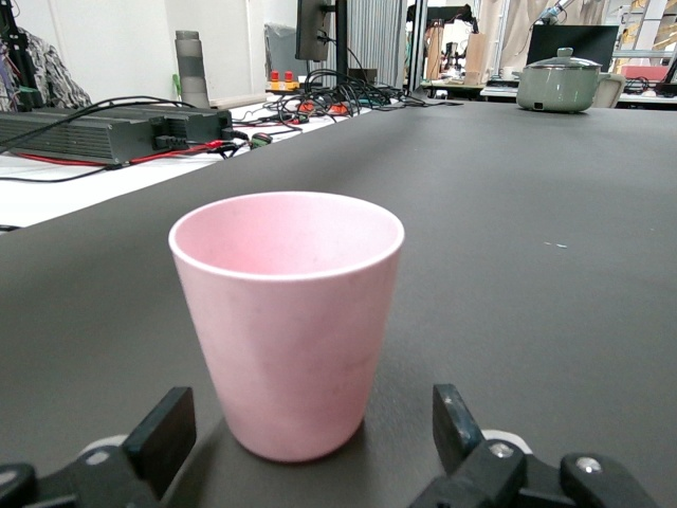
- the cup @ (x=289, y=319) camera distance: 0.112 m
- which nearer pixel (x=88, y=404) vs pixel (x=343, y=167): Pixel (x=88, y=404)
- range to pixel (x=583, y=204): 0.439 m
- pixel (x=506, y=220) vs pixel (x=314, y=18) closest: Pixel (x=506, y=220)
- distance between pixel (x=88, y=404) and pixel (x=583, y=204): 0.470 m
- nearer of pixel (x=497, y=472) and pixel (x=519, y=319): Pixel (x=497, y=472)
